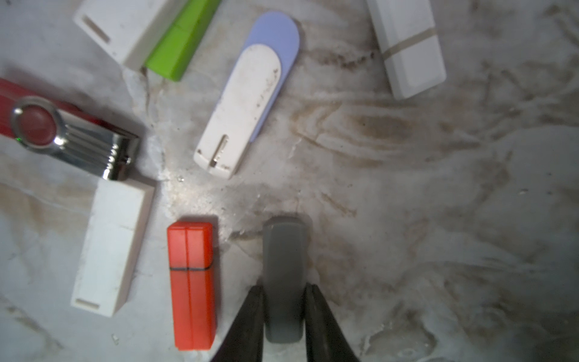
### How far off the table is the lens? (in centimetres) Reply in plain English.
The camera is at 9 centimeters.

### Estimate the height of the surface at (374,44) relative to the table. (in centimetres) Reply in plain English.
It's 0 centimeters up.

